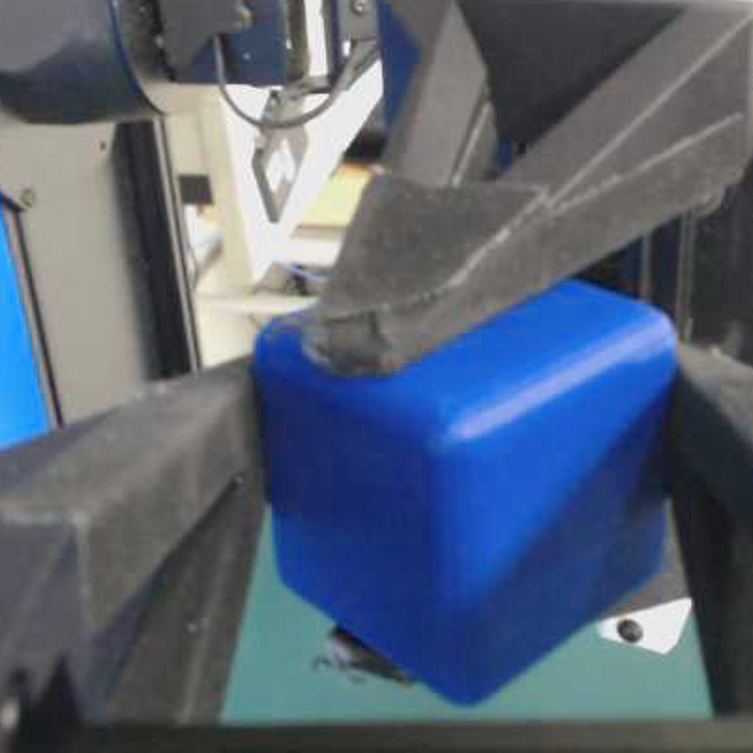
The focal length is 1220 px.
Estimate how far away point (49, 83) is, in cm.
53.9
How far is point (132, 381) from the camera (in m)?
0.74
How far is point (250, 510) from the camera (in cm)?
14.3
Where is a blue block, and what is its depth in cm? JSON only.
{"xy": [471, 499], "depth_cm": 11.8}
